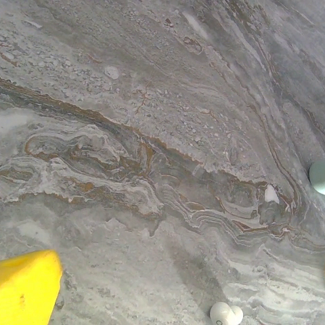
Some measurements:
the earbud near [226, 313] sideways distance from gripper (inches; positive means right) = 0.9
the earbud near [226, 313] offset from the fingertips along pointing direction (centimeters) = 4.8
